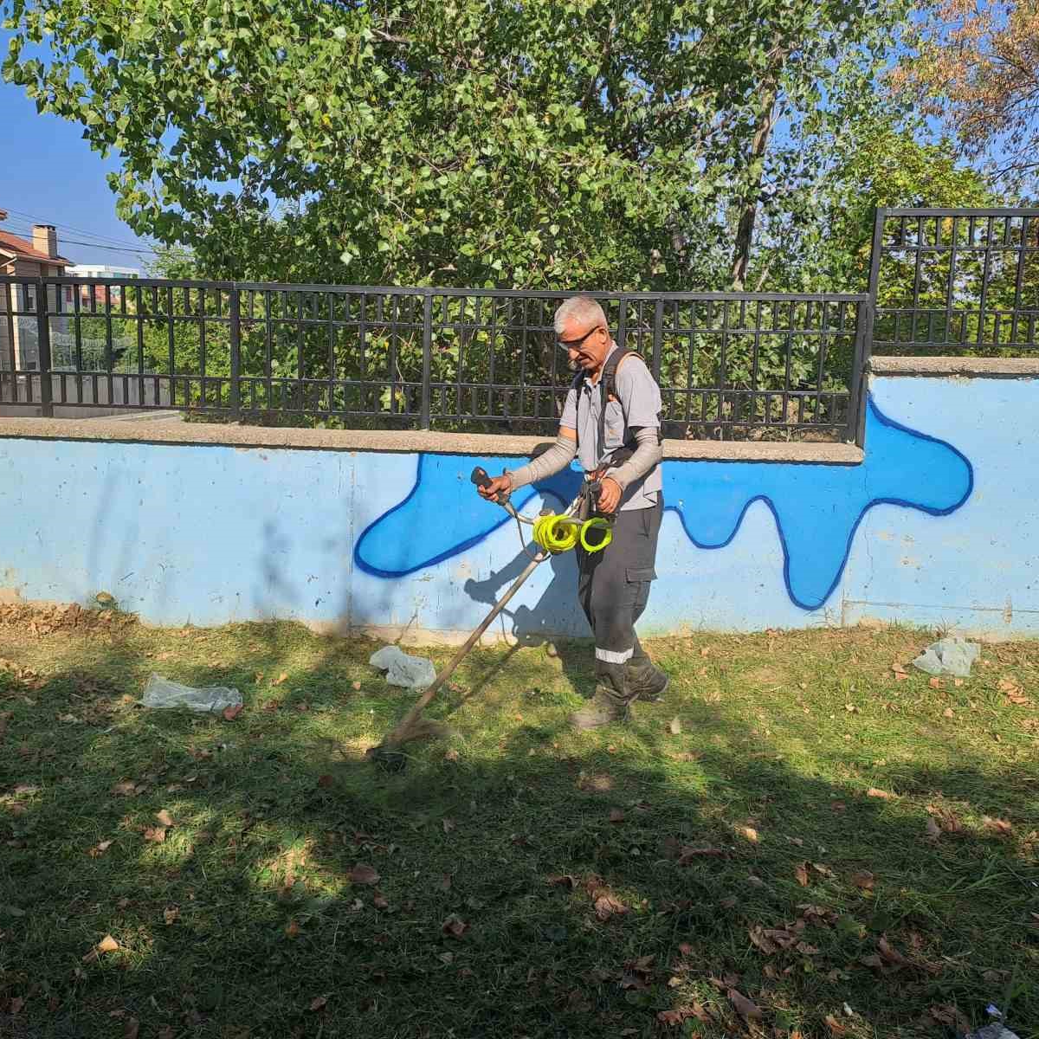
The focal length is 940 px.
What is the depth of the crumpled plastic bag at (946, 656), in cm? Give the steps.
Opposite edges: (916, 657), (975, 662)
Actual span ≈ 32.8 cm
Apparent span = sqrt((975 - 916)^2 + (662 - 657)^2) = 59 px
Depth = focal length * actual span / apparent span = 940 * 32.8 / 59 = 522.6 cm
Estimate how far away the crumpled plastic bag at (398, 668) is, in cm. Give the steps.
Opposite edges: (370, 656), (433, 682)
Actual span ≈ 38.4 cm
Apparent span = sqrt((433 - 370)^2 + (682 - 656)^2) = 68 px
Depth = focal length * actual span / apparent span = 940 * 38.4 / 68 = 530.8 cm
